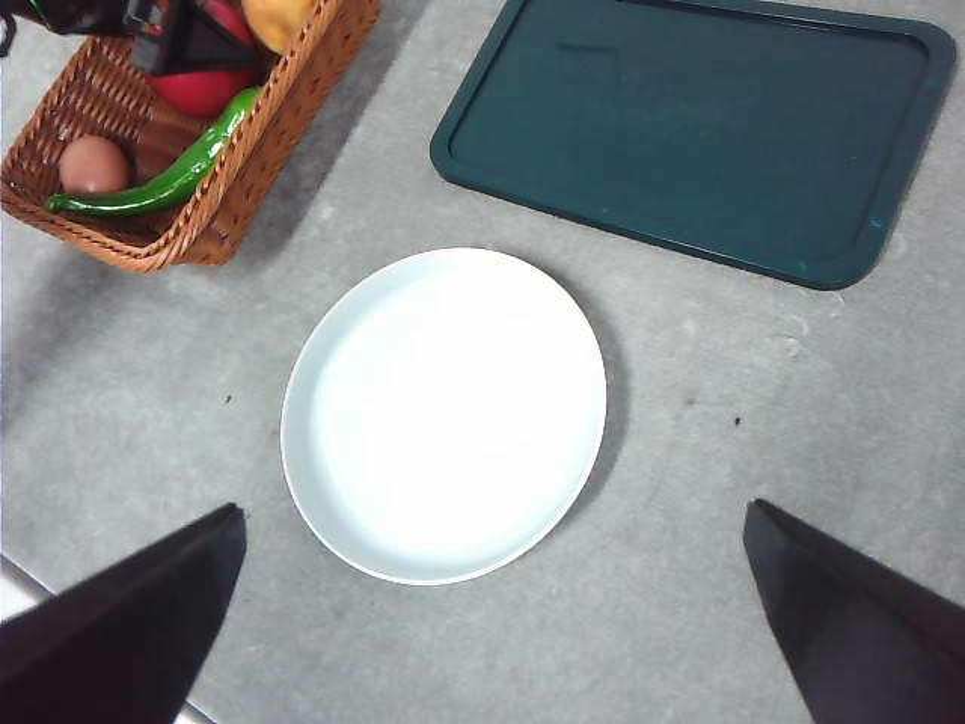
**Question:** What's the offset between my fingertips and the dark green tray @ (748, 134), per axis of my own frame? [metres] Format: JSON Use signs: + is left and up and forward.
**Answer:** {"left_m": -0.143, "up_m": 0.051, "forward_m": 0.300}

